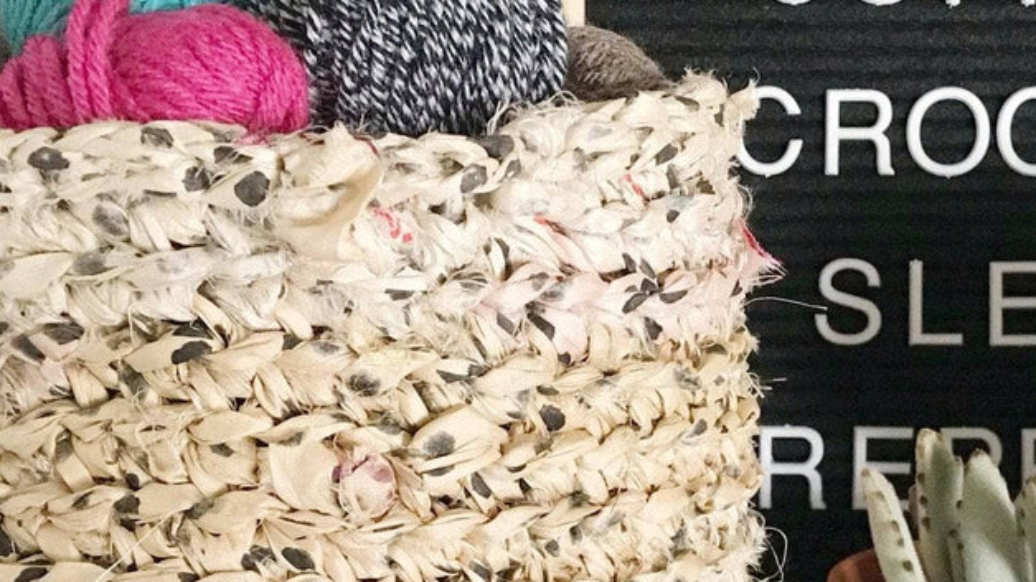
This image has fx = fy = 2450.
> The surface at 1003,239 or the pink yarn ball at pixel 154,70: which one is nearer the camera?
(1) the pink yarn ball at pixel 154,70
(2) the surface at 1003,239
(1)
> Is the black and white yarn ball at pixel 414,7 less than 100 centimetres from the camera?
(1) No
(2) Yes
(2)
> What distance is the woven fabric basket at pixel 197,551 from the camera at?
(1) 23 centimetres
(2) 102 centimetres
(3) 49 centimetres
(3)
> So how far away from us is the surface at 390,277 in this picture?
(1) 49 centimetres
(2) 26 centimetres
(1)
